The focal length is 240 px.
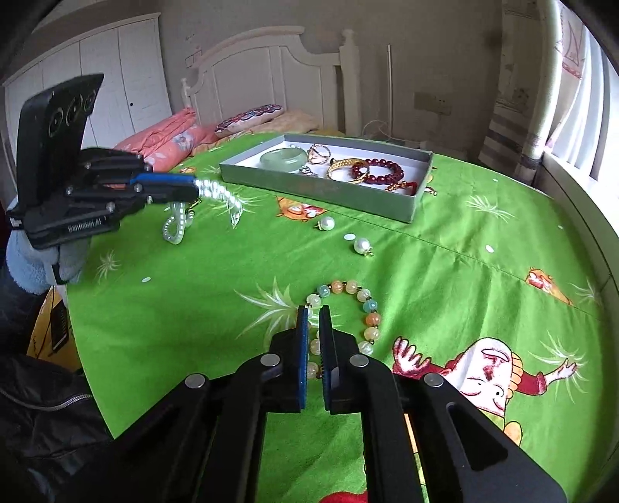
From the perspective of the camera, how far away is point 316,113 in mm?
1105

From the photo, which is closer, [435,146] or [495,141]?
[495,141]

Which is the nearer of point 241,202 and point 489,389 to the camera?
point 489,389

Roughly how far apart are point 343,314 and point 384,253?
0.072 metres

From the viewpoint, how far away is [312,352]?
137 mm

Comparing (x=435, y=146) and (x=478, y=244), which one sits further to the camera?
(x=435, y=146)

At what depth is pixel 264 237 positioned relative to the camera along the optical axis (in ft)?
0.760

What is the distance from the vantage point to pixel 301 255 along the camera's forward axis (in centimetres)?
20.8

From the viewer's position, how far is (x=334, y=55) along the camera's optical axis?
2.745ft

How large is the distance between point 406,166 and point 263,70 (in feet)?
4.135

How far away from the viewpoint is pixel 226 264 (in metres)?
0.208

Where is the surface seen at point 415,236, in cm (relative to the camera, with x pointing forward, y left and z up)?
(21.2, -9.9, 1.9)

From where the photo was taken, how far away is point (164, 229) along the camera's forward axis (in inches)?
9.87

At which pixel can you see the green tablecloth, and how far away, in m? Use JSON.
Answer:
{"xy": [484, 271], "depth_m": 0.169}

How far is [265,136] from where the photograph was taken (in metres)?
0.560

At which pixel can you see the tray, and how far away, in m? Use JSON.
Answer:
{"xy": [403, 207], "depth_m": 0.220}

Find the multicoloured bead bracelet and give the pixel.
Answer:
(360, 310)

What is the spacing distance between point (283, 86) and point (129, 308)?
4.410 ft

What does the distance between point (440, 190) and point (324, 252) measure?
198 mm

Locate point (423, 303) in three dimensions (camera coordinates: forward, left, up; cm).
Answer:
(15.7, -8.1, -3.5)
